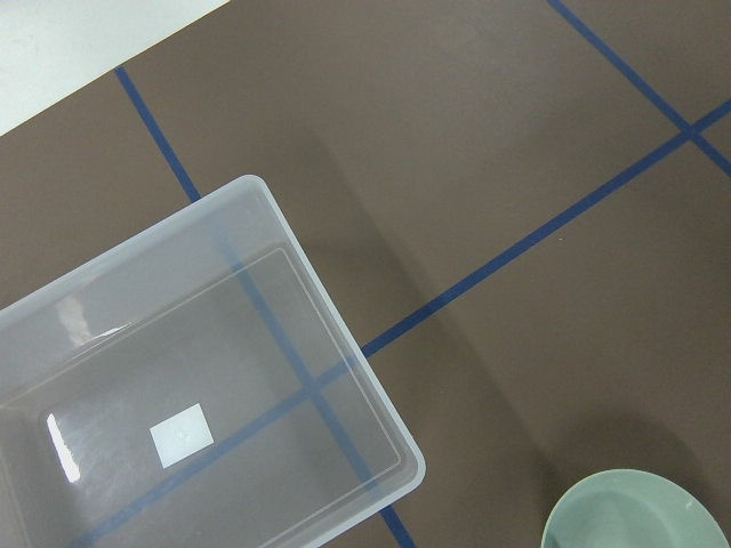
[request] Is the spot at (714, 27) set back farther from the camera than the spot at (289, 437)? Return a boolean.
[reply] True
